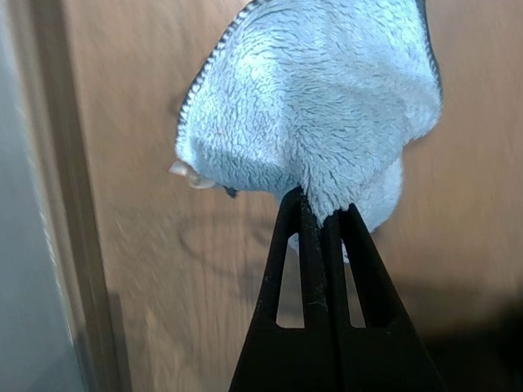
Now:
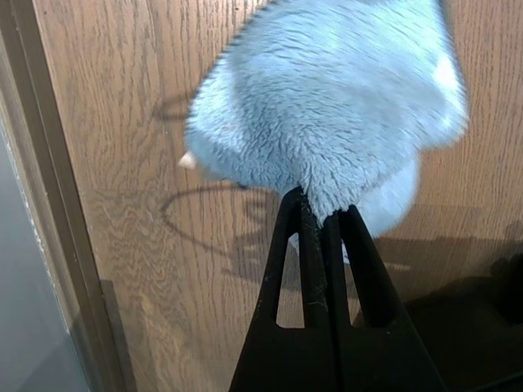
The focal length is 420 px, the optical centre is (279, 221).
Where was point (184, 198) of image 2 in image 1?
[198, 221]
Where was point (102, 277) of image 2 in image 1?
[110, 289]
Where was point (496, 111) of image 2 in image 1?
[519, 164]
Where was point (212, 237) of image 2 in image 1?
[222, 261]
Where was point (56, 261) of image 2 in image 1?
[67, 272]
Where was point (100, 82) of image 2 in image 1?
[126, 102]
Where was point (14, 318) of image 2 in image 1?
[20, 329]
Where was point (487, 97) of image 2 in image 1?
[511, 149]
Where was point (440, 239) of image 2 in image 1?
[450, 283]
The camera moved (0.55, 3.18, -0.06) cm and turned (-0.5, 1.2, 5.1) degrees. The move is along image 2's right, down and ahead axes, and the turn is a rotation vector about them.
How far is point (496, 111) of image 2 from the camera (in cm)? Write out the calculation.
In image 1: (519, 164)
Lens distortion: small
With the camera's turn undone = (519, 164) rotated by (0.5, -1.2, -5.1) degrees = (502, 140)
Parallax in y = 140 − 111 = 29 px
Pixels from centre = 140 − 221 = -81 px
Depth = (focal length × move down − pixels from centre × move ahead) / parallax = (420 × 3.18 − (-81) × (-0.06)) / 29 = (1335.6 − 4.86) / 29 = 1330.74 / 29 = 45.9 cm
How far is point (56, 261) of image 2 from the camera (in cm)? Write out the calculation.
In image 1: (67, 272)
Lens distortion: small
With the camera's turn undone = (67, 272) rotated by (0.5, -1.2, -5.1) degrees = (61, 288)
Parallax in y = 288 − 261 = 27 px
Pixels from centre = 288 − 221 = 67 px
Depth = (focal length × move down − pixels from centre × move ahead) / parallax = (420 × 3.18 − 67 × (-0.06)) / 27 = (1335.6 − (-4.02)) / 27 = 1339.62 / 27 = 49.6 cm
